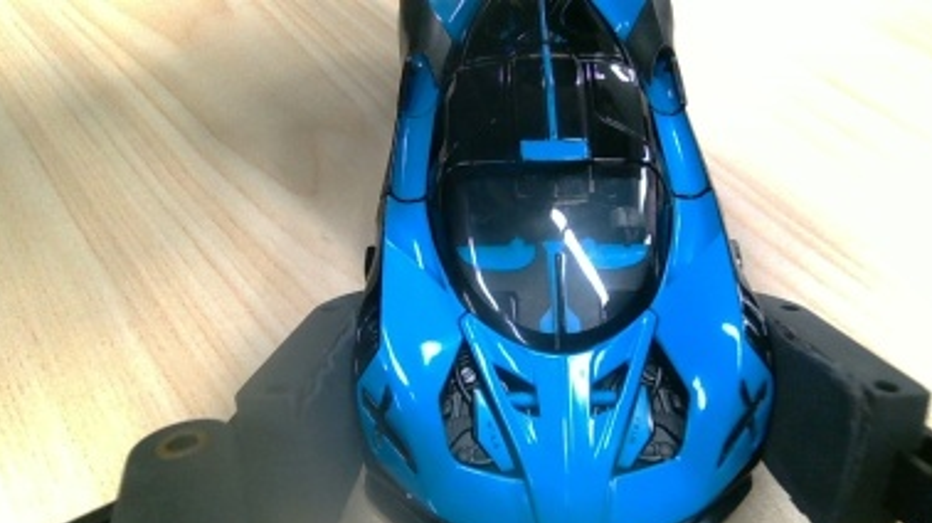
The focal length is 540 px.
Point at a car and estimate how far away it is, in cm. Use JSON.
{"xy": [565, 383], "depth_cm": 7.2}
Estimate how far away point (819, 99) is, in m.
0.15
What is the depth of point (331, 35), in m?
0.17
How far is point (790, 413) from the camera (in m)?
0.07
